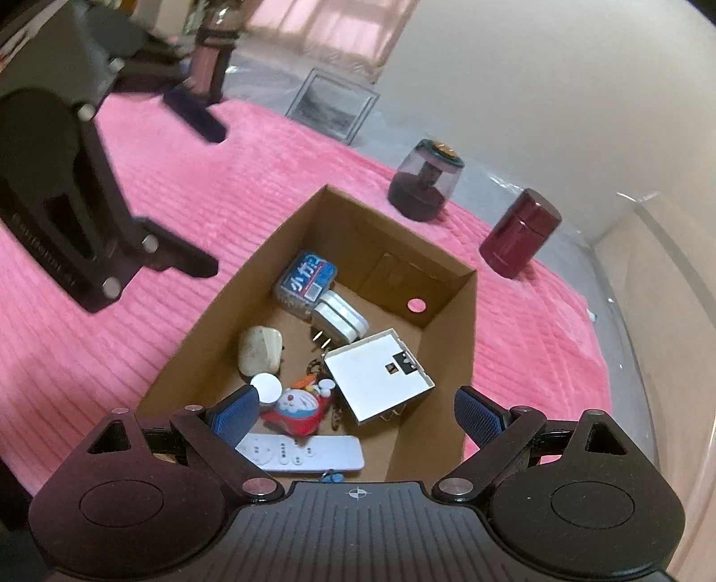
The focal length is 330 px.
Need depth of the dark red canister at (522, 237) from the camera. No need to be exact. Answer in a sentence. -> The distance between the lens and the dark red canister at (522, 237) is 64 cm.
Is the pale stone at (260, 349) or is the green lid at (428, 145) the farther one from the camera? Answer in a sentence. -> Given the pale stone at (260, 349) and the green lid at (428, 145), the farther one from the lens is the green lid.
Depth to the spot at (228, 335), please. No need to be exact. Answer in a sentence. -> The spot at (228, 335) lies at roughly 30 cm from the camera.
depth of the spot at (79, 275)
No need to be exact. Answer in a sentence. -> Along the camera's viewing axis, the spot at (79, 275) is 8 cm out.
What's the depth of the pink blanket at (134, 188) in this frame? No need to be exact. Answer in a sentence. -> From the viewpoint of this photo, the pink blanket at (134, 188) is 44 cm away.
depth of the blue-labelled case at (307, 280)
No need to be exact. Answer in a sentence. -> The estimated depth of the blue-labelled case at (307, 280) from the camera is 40 cm.
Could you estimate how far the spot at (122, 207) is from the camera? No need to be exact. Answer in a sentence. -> Along the camera's viewing axis, the spot at (122, 207) is 9 cm out.
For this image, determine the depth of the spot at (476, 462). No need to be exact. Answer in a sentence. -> The spot at (476, 462) appears at a camera distance of 7 cm.
